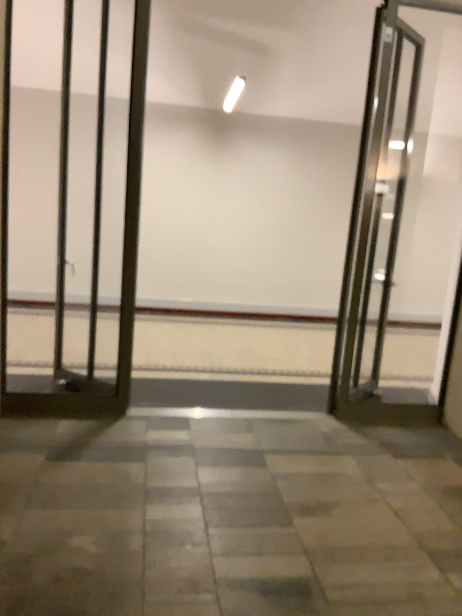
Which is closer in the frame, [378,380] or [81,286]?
[81,286]

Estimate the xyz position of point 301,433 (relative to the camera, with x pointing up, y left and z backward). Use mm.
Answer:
(-967, -518, -3818)

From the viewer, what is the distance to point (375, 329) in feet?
15.4

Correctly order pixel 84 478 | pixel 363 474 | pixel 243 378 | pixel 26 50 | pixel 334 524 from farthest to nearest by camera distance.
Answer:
1. pixel 243 378
2. pixel 26 50
3. pixel 363 474
4. pixel 84 478
5. pixel 334 524

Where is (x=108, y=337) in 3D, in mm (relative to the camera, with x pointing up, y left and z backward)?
(-290, 990, -4230)

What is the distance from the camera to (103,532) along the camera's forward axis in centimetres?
245

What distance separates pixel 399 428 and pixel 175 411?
68.7 inches

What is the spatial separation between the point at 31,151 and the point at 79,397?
5.91ft

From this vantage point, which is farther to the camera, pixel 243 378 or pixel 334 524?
pixel 243 378

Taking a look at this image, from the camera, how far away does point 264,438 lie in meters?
3.68

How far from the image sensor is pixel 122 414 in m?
3.83

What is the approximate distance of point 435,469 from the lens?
11.3 feet

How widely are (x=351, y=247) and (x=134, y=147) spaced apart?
1.75 meters

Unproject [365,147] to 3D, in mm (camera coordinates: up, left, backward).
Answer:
(1118, -982, -3768)

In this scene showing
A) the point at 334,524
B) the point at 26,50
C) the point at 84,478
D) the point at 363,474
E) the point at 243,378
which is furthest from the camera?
the point at 243,378

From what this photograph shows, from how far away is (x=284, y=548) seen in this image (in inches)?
97.0

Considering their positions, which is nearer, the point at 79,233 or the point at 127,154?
the point at 127,154

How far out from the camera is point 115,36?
4.36m

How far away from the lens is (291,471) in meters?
3.23

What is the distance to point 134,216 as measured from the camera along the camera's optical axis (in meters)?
3.64

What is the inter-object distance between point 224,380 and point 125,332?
1.25m

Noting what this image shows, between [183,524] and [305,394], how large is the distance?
7.21 feet

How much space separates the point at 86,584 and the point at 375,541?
139cm
